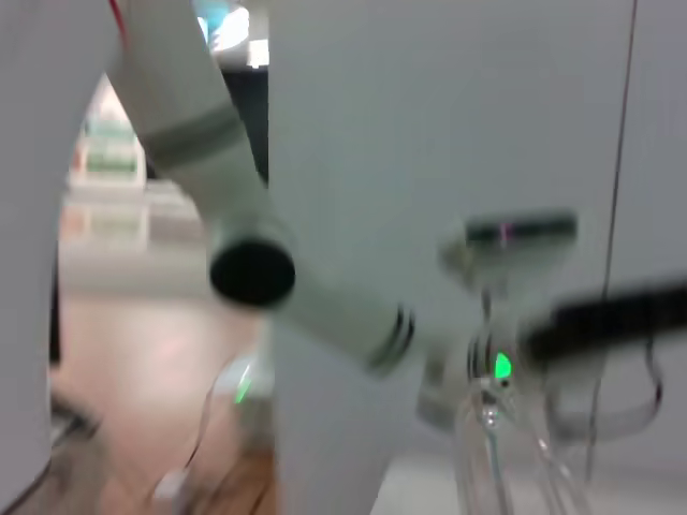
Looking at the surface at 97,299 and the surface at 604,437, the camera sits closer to the surface at 604,437.
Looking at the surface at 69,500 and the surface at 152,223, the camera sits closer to the surface at 69,500.
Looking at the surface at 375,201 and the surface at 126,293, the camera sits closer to the surface at 375,201.
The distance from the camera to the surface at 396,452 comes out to 78 cm.
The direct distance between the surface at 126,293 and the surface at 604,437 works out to 317 cm.
